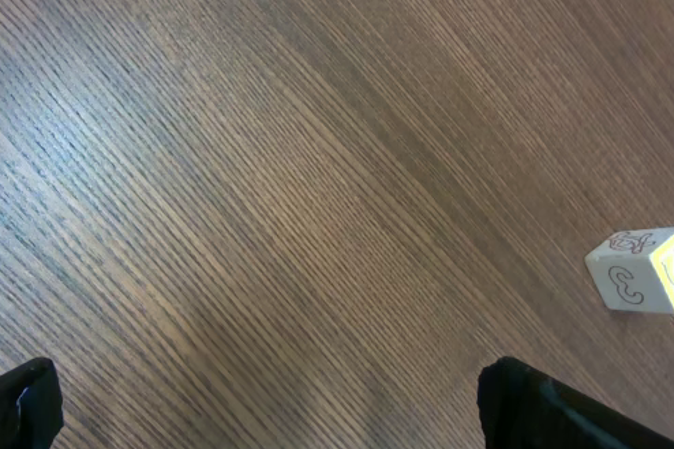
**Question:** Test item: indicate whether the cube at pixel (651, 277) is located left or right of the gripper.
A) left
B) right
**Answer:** B

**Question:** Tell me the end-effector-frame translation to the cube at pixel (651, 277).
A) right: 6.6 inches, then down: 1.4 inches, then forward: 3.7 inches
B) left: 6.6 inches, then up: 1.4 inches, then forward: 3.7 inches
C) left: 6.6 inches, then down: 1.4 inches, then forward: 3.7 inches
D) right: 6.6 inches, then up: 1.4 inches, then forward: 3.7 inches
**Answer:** A

